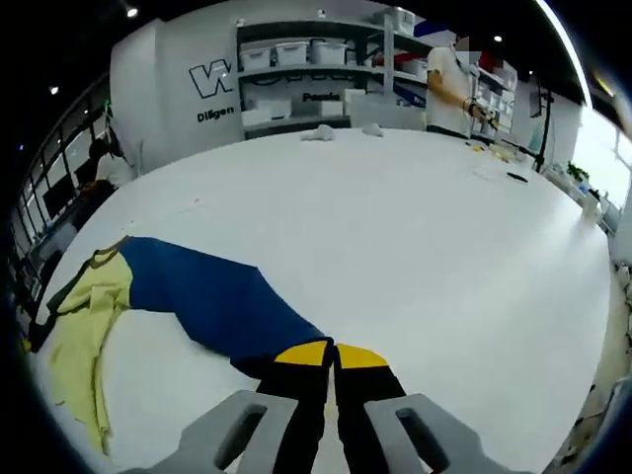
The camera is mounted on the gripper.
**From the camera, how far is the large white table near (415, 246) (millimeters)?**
Around 245 millimeters.

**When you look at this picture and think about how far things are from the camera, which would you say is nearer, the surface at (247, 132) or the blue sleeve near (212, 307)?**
Closer: the blue sleeve near (212, 307)

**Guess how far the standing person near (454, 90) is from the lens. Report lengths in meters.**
0.827 meters or so.

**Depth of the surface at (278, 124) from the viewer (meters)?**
1.650 meters from the camera.

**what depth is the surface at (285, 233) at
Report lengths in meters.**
Somewhere near 0.270 meters.

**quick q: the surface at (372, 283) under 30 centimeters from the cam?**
Yes

